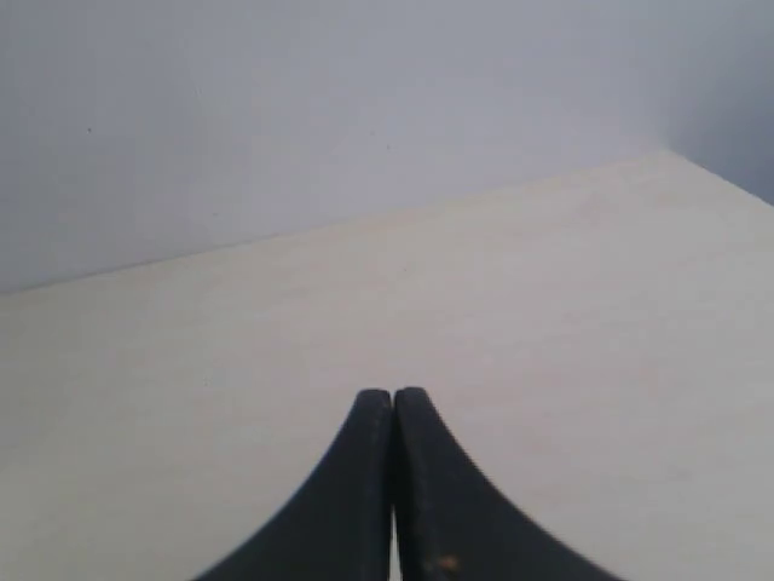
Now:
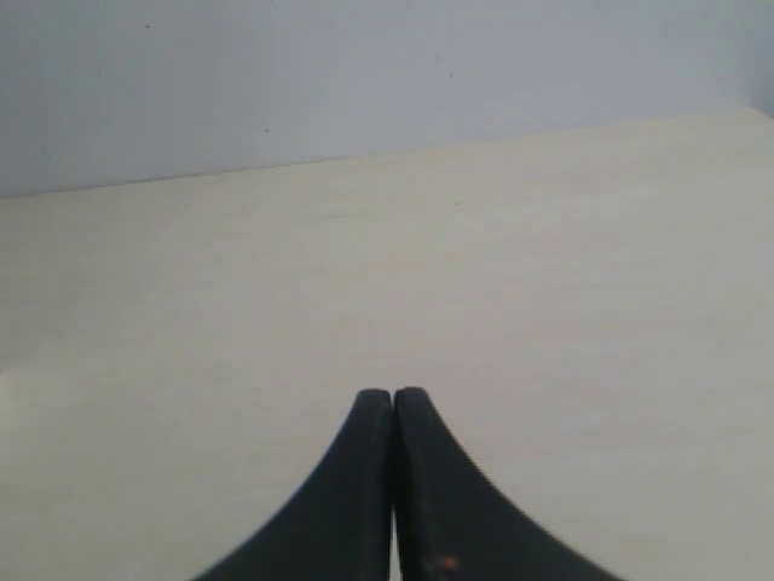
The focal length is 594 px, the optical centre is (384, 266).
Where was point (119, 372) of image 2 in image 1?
[80, 477]
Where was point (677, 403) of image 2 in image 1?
[620, 448]
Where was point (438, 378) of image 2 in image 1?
hidden
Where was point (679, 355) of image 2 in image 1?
[618, 399]
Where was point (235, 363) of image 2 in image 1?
[197, 455]
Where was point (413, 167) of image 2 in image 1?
[359, 230]
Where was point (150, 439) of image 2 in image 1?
[117, 547]
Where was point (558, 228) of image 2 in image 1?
[499, 280]
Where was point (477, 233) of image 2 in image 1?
[424, 292]
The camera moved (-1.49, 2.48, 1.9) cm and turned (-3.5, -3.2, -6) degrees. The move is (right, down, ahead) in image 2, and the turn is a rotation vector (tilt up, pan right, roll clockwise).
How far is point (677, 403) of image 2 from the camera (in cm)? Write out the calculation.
In image 1: (620, 448)
Lens distortion: small
Without the rotation = (620, 448) rotated by (3.5, 3.2, 6) degrees = (636, 438)
Shift in x = 636 - 677 = -41 px
Pixels from centre = 636 - 384 = 252 px
Depth = (focal length · move right - pixels from centre · move ahead) / shift = (594 · (-1.49) - 252 · 1.9) / (-41) = (-885.06 - 478.8) / (-41) = -1363.86 / (-41) = 33.3 cm
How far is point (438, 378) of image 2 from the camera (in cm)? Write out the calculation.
In image 1: hidden, so can't triangulate
Depth by eye ≈ 37.5 cm
